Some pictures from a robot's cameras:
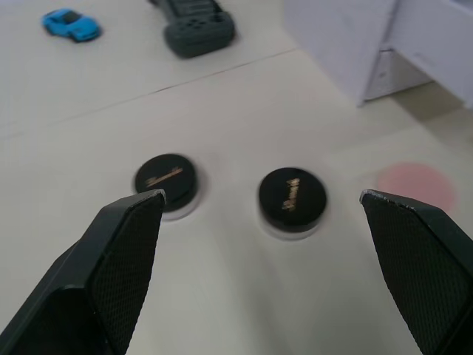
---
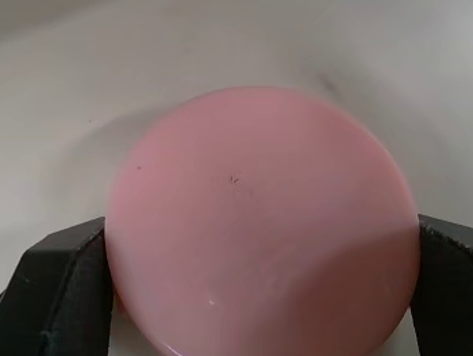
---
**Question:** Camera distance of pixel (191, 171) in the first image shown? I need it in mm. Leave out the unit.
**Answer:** 239

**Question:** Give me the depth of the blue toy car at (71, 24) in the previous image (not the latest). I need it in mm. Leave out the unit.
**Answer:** 411

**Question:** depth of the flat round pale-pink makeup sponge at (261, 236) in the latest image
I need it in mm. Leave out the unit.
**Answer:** 88

